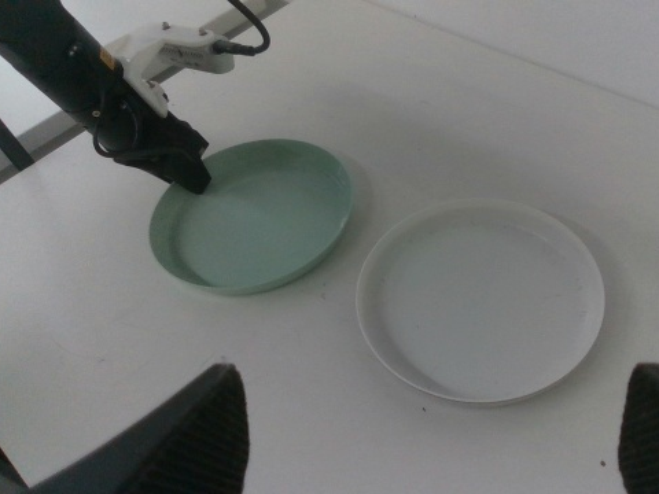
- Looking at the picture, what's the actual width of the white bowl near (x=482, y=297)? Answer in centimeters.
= 18.8
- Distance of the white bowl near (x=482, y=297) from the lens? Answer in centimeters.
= 48.9
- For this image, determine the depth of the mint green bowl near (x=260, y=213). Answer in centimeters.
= 58.4
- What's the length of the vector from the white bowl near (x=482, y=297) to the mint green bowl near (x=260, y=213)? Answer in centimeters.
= 22.9
